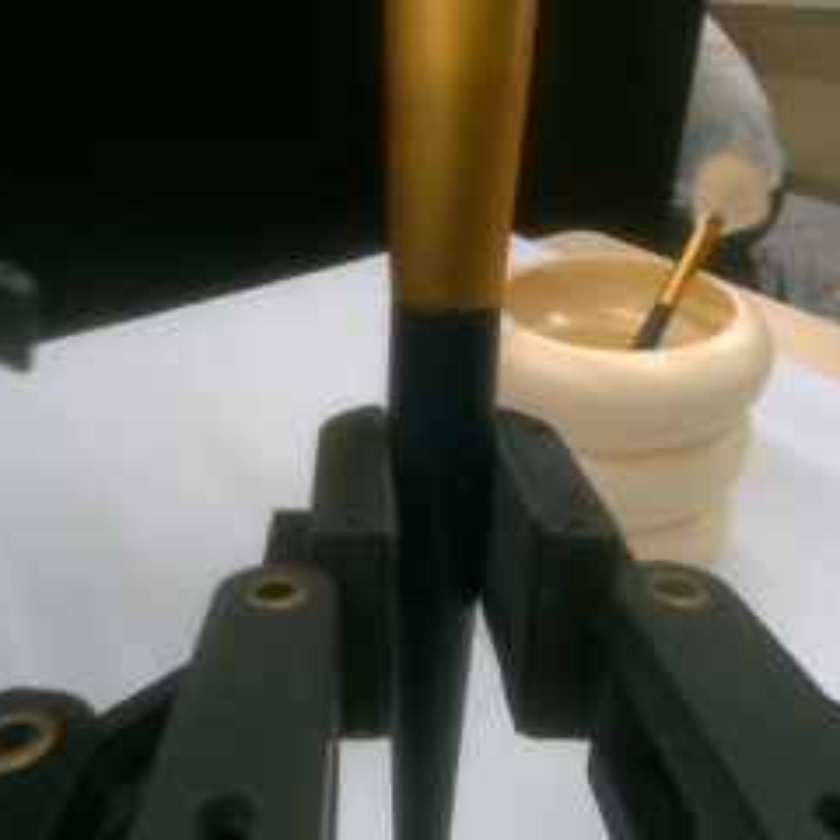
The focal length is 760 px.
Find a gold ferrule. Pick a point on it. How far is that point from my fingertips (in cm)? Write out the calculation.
Where the fingertips would meet: at (419, 464), depth ≈ 11.2 cm
Gold ferrule: at (456, 40), depth ≈ 7.2 cm
Forward = object depth - fingertip depth = 7.2 - 11.2 = -4.0 cm
Right of the fingertips ≈ 0.0 cm
Down from the fingertips ≈ -4.3 cm
Total distance = sqrt(forward^2 + right^2 + down^2) = sqrt((-4.0)^2 + 0.0^2 + (-4.3)^2) = 5.9 cm
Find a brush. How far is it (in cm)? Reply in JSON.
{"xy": [729, 194], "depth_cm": 26.2}
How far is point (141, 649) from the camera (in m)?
0.270
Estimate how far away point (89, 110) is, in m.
0.464
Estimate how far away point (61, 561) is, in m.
0.310
